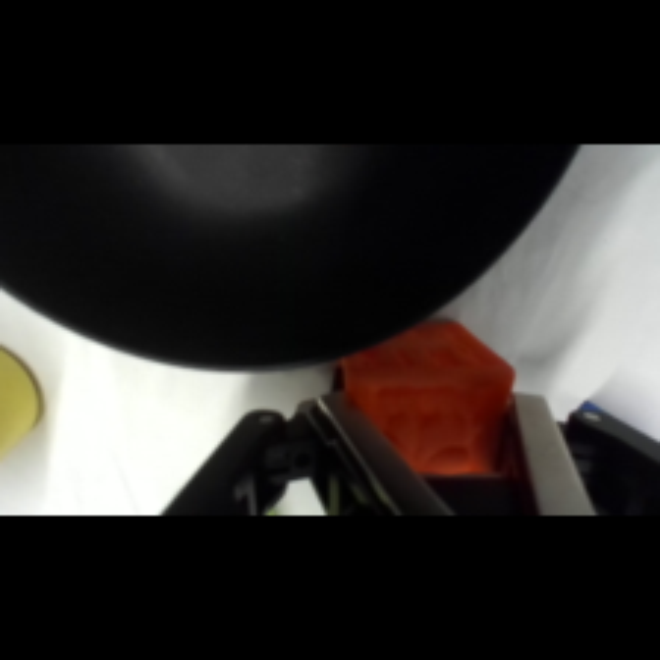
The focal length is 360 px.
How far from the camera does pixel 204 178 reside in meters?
0.139

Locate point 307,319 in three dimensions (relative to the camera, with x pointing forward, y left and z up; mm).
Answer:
(112, 7, 5)

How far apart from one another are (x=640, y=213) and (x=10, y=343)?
11.00 inches

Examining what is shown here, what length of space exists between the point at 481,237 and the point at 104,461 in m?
0.200

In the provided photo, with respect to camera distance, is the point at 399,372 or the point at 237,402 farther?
the point at 237,402

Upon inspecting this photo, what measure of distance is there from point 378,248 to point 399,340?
0.119 ft

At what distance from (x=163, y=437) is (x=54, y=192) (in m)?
0.117

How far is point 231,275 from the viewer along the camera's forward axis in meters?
0.134

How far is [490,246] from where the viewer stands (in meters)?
0.091

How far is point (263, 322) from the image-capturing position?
0.373 feet

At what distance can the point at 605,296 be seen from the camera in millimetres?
160

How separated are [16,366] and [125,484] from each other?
3.05 inches

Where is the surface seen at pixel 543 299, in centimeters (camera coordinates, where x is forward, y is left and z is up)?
(16.0, -9.5, 1.6)

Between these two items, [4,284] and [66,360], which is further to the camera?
[66,360]

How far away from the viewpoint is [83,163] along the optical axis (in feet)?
0.403

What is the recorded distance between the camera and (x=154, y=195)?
0.136m

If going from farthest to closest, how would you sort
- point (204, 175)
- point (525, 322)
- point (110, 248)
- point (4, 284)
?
point (525, 322) → point (204, 175) → point (110, 248) → point (4, 284)

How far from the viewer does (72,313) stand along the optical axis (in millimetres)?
94

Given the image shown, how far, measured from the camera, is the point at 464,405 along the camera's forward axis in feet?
0.376

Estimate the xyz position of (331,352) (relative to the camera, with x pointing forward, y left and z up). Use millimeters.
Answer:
(97, 0, -5)

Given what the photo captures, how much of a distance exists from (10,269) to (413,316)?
106mm

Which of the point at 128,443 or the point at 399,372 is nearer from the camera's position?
the point at 399,372

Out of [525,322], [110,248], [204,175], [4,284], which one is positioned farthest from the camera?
[525,322]
